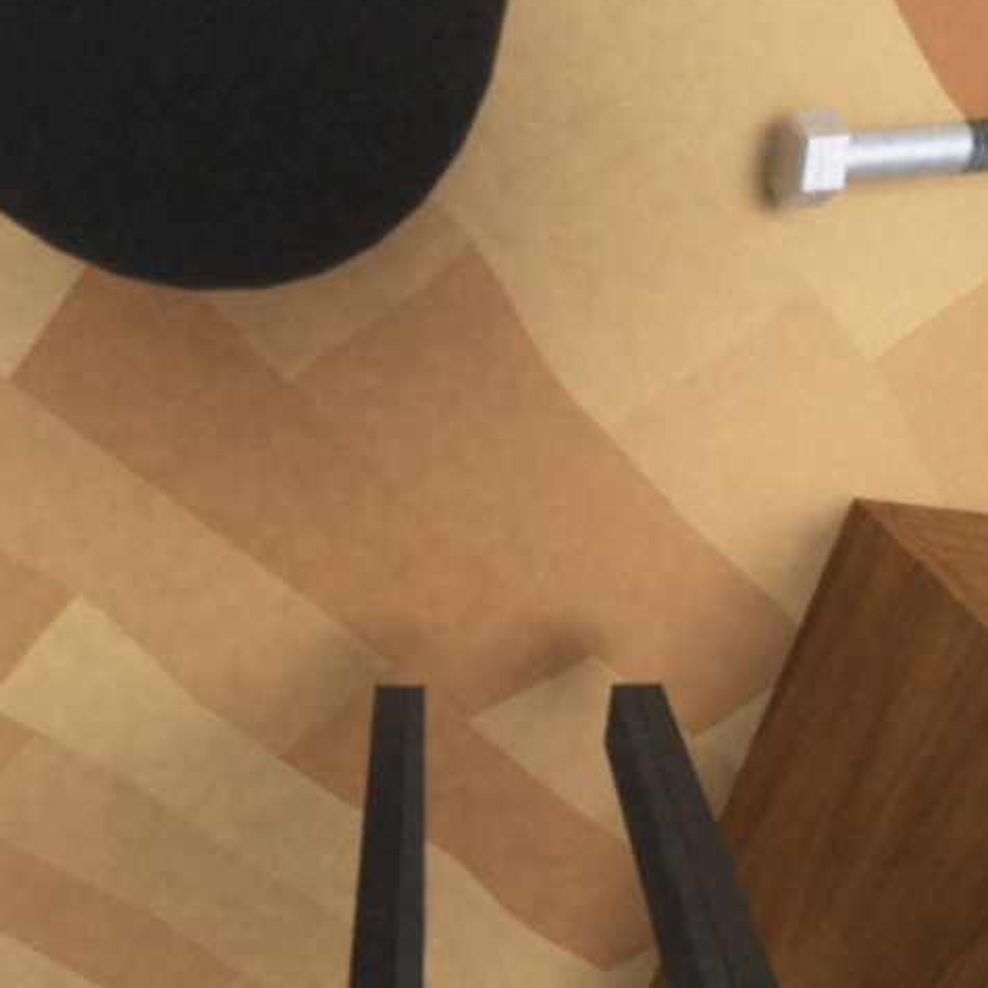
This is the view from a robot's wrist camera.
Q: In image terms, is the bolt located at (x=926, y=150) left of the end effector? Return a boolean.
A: False
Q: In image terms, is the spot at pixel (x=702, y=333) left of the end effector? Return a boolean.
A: False
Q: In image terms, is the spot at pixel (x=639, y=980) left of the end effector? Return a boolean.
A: False
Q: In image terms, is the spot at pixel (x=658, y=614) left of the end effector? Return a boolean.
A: False
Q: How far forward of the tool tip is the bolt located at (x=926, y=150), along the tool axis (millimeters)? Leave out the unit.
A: 10
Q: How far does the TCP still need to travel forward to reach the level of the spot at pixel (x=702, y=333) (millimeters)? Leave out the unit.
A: 17
